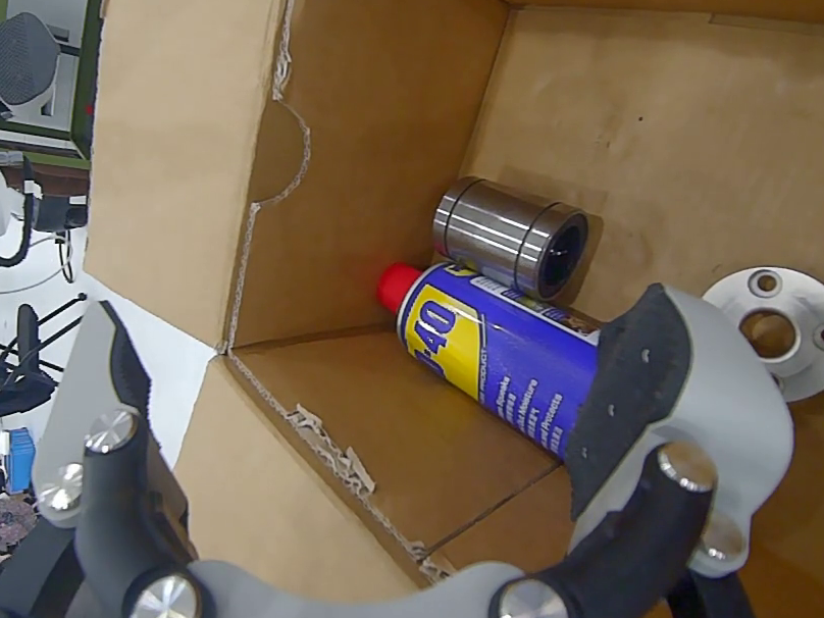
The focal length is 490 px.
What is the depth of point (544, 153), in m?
0.286
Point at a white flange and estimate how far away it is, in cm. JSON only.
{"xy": [777, 330], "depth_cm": 20.0}
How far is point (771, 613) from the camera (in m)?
0.177
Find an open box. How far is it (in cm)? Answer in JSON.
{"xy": [390, 68], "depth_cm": 25.4}
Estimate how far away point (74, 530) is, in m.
0.078
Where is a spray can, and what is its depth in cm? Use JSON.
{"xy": [502, 364], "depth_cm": 24.0}
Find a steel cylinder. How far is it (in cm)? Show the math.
Pixel: (506, 235)
Edge pixels: (434, 218), (583, 263)
Size in pixels = √((583 - 434)² + (263 - 218)²) = 156 px
Real size ≈ 8.5 cm
Distance from the camera = focal length × real size / size in pixels = 490 × 8.5 / 156 = 26.7 cm
